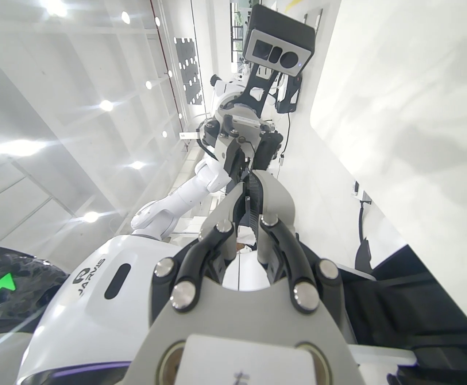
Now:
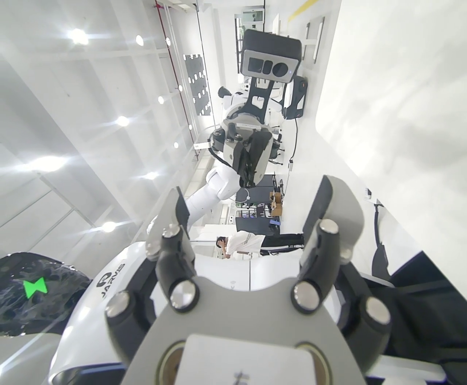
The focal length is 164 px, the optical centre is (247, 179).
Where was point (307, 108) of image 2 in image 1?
[300, 103]
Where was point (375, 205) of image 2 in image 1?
[361, 201]
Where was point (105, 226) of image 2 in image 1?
[88, 216]
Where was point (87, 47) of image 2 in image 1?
[65, 19]
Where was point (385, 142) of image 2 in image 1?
[382, 141]
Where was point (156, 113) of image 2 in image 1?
[143, 98]
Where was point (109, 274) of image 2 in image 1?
[87, 270]
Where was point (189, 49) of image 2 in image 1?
[181, 32]
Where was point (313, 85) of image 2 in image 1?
[308, 80]
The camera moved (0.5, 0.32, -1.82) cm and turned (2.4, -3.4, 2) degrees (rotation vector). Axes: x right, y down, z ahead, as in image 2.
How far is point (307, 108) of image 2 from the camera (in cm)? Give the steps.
In image 1: (300, 103)
Lens distortion: small
With the camera's turn undone = (300, 103) rotated by (-2.4, 3.4, -2) degrees = (307, 108)
Shift in x = 307 - 307 = 0 px, too small to triangulate
Depth ≈ 263.3 cm
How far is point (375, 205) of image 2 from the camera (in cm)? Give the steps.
In image 1: (361, 201)
Lens distortion: small
With the camera's turn undone = (361, 201) rotated by (-2.4, 3.4, -2) degrees = (378, 205)
Shift in x = 378 - 375 = 3 px, too small to triangulate
Depth ≈ 119.4 cm
